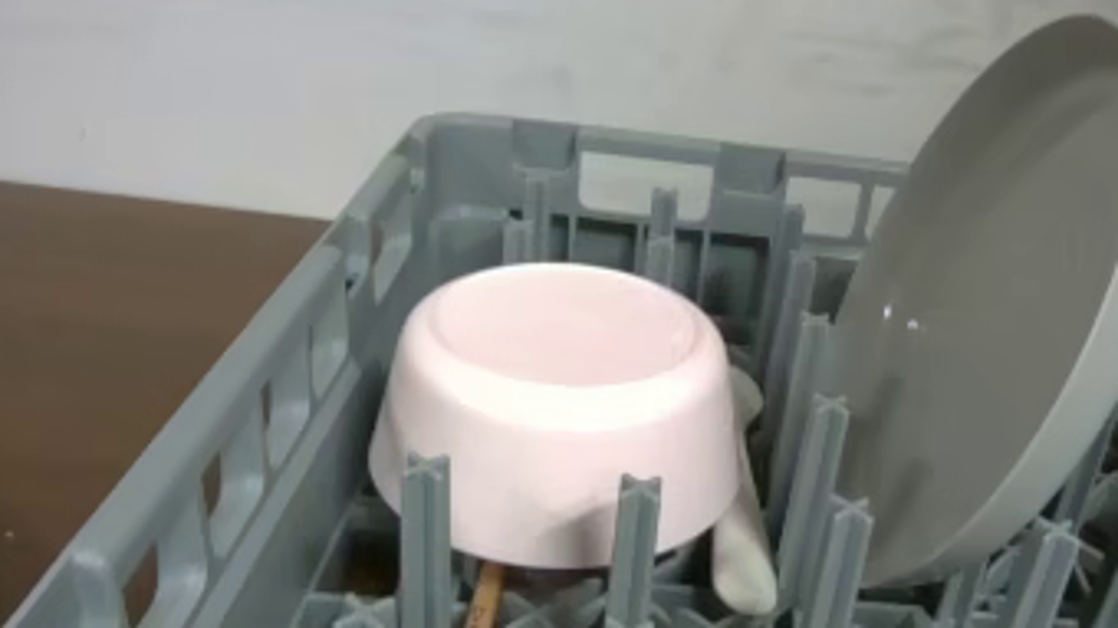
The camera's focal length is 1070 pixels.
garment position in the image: no garment in this image
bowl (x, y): (567,406)
